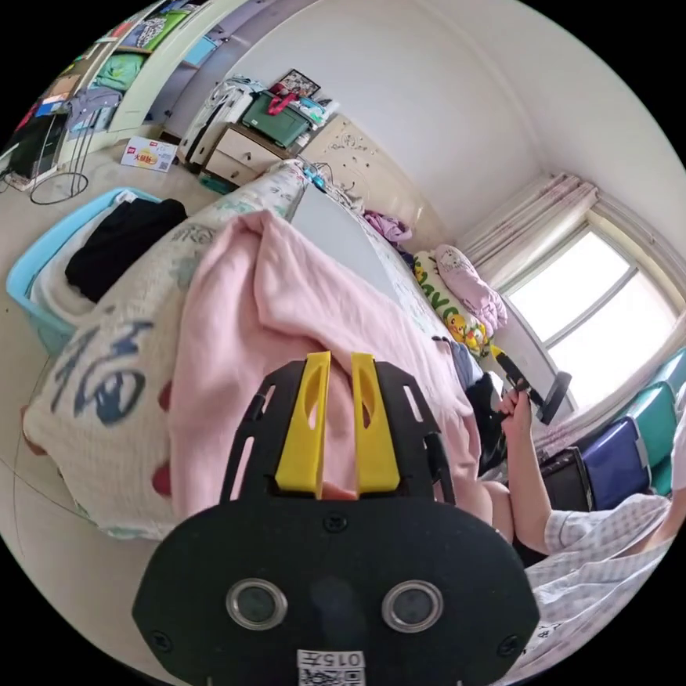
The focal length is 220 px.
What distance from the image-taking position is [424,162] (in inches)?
71.00

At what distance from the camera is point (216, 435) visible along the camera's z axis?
0.423ft

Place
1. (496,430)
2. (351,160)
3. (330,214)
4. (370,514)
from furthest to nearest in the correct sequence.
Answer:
(351,160) → (330,214) → (496,430) → (370,514)

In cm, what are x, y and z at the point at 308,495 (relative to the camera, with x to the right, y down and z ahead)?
(-1.1, 4.7, 5.8)

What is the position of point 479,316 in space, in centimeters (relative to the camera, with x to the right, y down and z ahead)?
(102.1, -20.2, 145.3)

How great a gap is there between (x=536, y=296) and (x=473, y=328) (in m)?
1.230

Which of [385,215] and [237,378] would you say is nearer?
[237,378]

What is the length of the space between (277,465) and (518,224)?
2965 mm

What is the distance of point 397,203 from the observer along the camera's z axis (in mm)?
2104

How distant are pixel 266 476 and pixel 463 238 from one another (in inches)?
123.43

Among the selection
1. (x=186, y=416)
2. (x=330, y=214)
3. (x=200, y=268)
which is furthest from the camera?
(x=330, y=214)

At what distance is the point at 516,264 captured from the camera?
5.866 feet

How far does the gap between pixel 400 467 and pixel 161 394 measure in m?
0.165

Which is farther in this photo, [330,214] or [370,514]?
[330,214]

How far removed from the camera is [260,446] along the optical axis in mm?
69

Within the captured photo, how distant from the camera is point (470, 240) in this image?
227.9 centimetres

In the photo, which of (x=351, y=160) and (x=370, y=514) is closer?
(x=370, y=514)

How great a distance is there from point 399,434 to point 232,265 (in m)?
0.245

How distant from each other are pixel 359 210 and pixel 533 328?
2069 millimetres

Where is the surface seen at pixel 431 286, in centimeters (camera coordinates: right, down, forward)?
(74.7, -48.0, 172.8)

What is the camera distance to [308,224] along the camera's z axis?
60.4 cm

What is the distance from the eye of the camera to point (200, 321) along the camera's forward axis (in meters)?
0.167

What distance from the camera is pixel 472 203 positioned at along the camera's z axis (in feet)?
6.989
